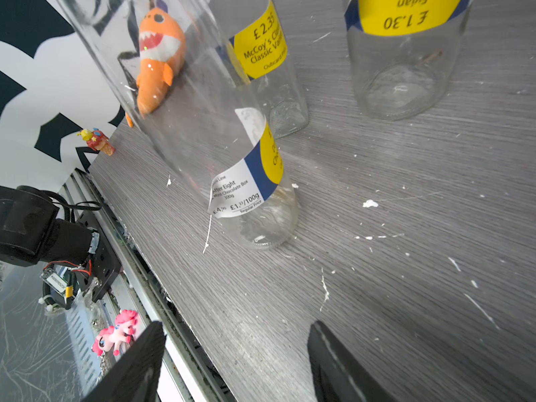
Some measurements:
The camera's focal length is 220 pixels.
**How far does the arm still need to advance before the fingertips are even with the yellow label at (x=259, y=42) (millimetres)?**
141 mm.

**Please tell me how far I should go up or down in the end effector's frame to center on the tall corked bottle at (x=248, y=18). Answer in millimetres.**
Up 125 mm.

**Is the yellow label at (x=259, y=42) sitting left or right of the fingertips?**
Right.

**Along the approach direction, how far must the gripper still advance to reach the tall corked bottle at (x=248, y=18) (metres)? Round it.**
0.13 m.

